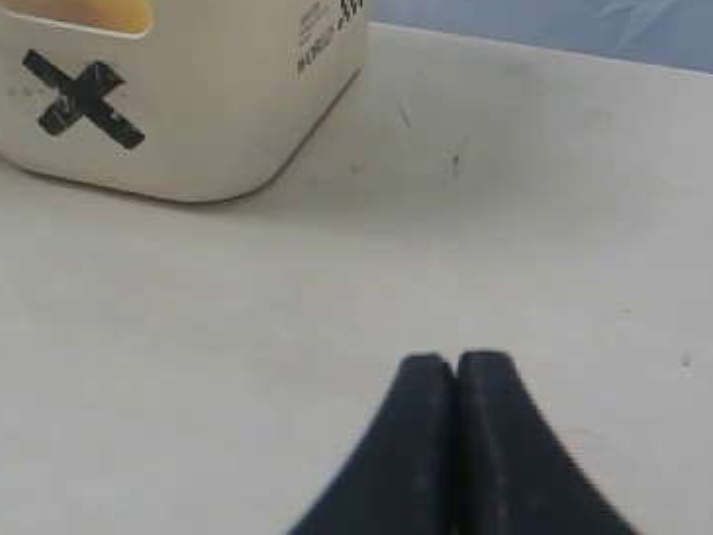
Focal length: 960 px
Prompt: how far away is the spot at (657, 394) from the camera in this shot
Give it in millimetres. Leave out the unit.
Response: 396

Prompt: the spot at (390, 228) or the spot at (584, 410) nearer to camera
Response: spot at (584, 410)

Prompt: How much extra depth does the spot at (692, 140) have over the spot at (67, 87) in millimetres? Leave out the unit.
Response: 122

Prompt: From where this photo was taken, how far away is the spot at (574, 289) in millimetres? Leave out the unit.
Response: 451

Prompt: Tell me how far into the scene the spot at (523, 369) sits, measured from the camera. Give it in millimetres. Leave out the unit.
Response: 406

